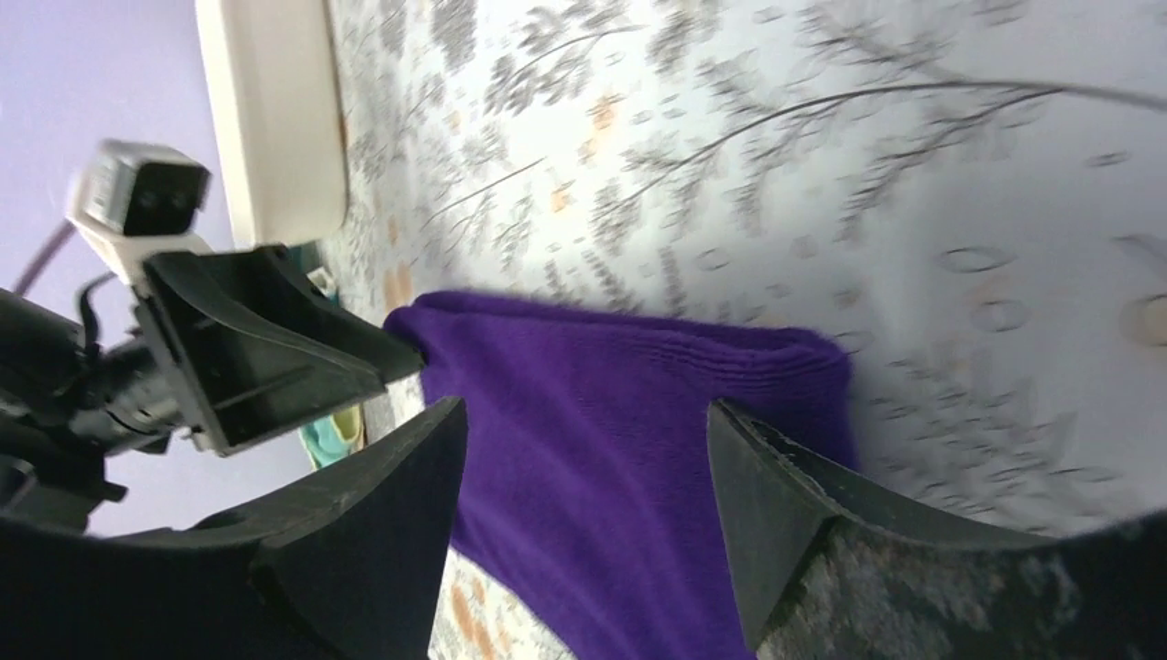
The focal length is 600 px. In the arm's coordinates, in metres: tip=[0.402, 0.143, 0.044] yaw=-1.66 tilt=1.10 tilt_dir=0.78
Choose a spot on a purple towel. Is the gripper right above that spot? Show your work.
Purple towel: at (589, 385)
Where the gripper would land: (689, 381)
Gap right in the image ≈ -0.046 m
Gap up in the image ≈ -0.014 m
Image right, in the arm's axes = (cos(yaw), sin(yaw)) = (cos(-1.66), sin(-1.66)) = (-0.089, -0.996)
Image up, in the arm's axes = (-sin(yaw), cos(yaw)) = (0.996, -0.089)
Move = gap right × image right + gap up × image up = -0.046 × (-0.089, -0.996) + (-0.014) × (0.996, -0.089) = (-0.010, 0.047) m
Goal = tip + move = (0.402, 0.143) + (-0.010, 0.047) = (0.392, 0.190) m
Distance to move = √((-0.010)² + 0.047²) = 0.048 m
Lined up (within 0.02 m)? 0.048 ≥ 0.02, so no
